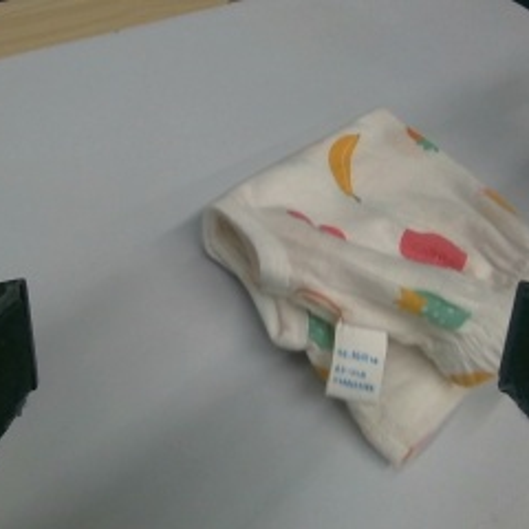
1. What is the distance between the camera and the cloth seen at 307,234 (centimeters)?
19.9 cm
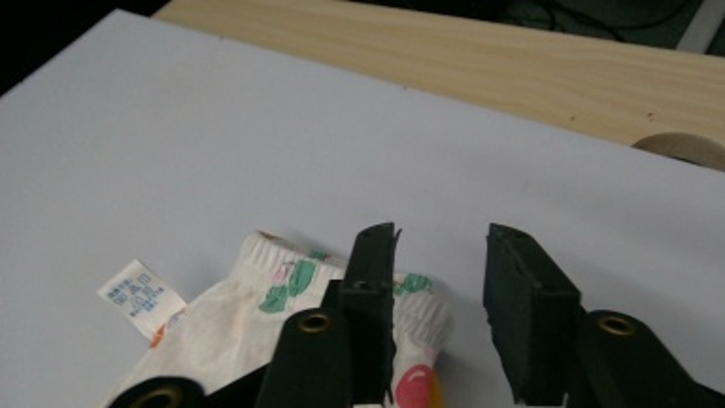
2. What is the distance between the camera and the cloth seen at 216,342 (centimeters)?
15.9 cm
